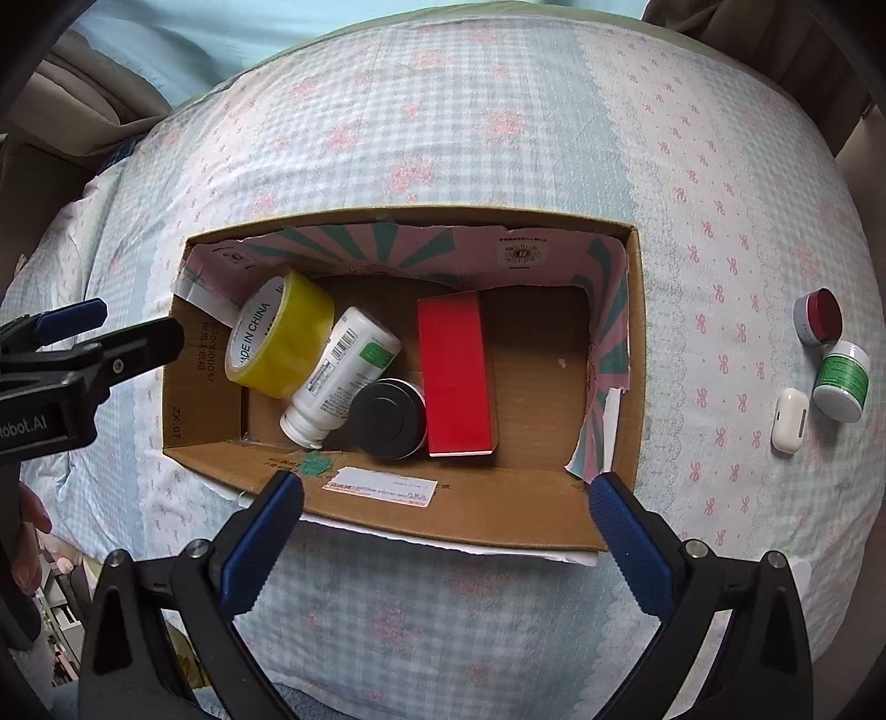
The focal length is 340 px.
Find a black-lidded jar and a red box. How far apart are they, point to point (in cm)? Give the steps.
Black-lidded jar: pixel (388, 418), depth ≈ 21.3 cm
Red box: pixel (453, 371), depth ≈ 21.3 cm
Offset across the image ≈ 5.1 cm
Depth offset = 21.3 - 21.3 = 0.0 cm
Distance = √(offset across the image² + depth offset²) = √(5.1² + 0.0²) = 5.1 cm
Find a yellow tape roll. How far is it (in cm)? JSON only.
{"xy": [282, 338], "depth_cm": 20.3}
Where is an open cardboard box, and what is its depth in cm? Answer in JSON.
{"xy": [499, 515], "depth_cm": 17.2}
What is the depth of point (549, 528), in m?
0.16
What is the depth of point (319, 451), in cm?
26.1
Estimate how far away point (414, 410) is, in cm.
21.3
